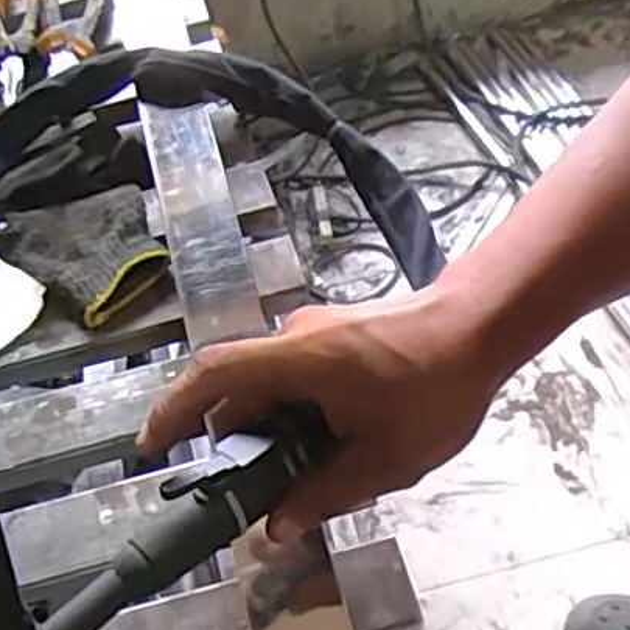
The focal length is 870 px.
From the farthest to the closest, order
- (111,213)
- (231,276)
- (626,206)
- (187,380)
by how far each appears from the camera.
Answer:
1. (111,213)
2. (231,276)
3. (626,206)
4. (187,380)

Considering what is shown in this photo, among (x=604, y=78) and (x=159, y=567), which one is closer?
(x=159, y=567)

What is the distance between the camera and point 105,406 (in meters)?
0.54

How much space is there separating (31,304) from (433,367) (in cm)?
30.8

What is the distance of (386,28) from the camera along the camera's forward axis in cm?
194.3

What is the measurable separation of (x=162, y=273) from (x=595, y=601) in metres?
0.95

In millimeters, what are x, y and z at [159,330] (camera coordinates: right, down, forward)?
(-105, 11, 579)

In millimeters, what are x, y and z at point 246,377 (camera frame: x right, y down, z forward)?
(-29, 26, 362)

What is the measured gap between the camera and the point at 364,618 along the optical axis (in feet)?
1.50

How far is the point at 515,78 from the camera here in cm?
195.4

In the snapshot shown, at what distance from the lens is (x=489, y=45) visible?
200.7 cm

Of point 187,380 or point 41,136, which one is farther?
point 41,136

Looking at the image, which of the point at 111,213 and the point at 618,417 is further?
the point at 618,417

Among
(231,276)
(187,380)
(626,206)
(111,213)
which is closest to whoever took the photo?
(187,380)

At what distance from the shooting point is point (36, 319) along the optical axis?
569 millimetres

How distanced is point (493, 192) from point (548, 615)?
84.6 centimetres

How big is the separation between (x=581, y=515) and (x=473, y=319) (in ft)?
3.65

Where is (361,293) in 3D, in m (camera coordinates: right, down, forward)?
(0.087, -0.041, 1.670)

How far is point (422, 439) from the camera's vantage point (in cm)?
38.8

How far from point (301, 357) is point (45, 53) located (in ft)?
1.53

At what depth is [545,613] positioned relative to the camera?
1.31 m

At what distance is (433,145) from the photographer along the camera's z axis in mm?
1862

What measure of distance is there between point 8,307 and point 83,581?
0.20m
